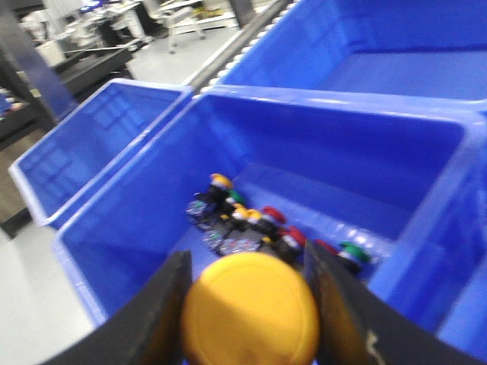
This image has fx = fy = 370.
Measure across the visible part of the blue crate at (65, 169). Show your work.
Actual size ≈ 32.9 cm
Edges: (27, 204), (151, 83)
Size in the image = √((151 − 27)² + (204 − 83)²) = 173 px
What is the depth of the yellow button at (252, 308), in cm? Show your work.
Actual size ≈ 3.4 cm
Edges: (183, 308), (316, 308)
Size in the image = 316 − 183 = 133 px
Depth = focal length × actual size / size in the image = 370 × 3.4 / 133 = 9.5 cm
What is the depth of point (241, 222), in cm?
54.4
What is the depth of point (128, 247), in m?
0.58
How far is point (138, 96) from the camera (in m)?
0.88
